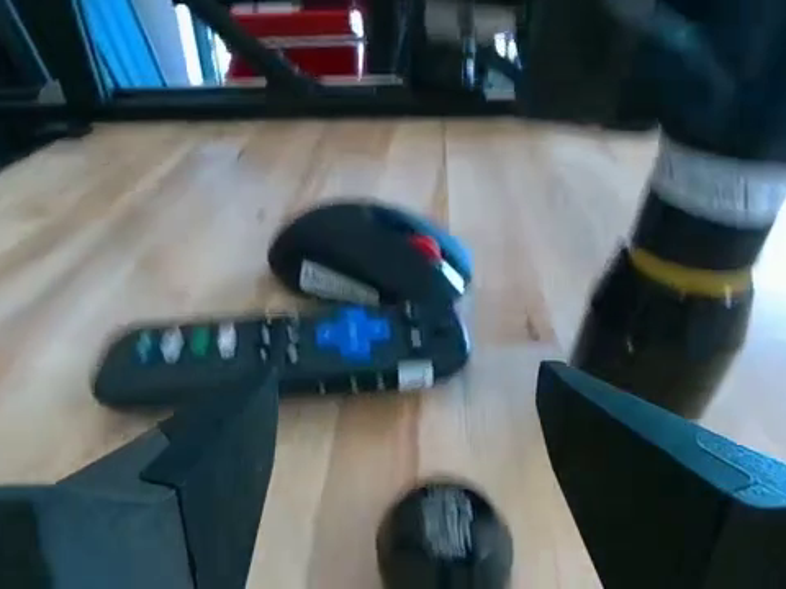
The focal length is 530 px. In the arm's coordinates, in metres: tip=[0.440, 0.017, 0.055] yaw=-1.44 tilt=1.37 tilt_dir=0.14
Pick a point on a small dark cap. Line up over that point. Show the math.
Small dark cap: pixel (446, 527)
Going straight down, the gripper lands at: (415, 522)
Offset right in the image ≈ 0.007 m
Offset up in the image ≈ -0.002 m
Image right, in the arm's axes = (cos(yaw), sin(yaw)) = (cos(-1.44), sin(-1.44)) = (0.130, -0.991)
Image up, in the arm's axes = (-sin(yaw), cos(yaw)) = (0.991, 0.130)
Move = offset right × image right + offset up × image up = 0.007 × (0.130, -0.991) + (-0.002) × (0.991, 0.130) = (-0.001, -0.007) m
Target = tip + move = (0.440, 0.017) + (-0.001, -0.007) = (0.439, 0.010) m
Length of the move = √((-0.001)² + (-0.007)²) = 0.007 m
Lined up before the move (within 0.02 m)? 0.007 < 0.02, so yes
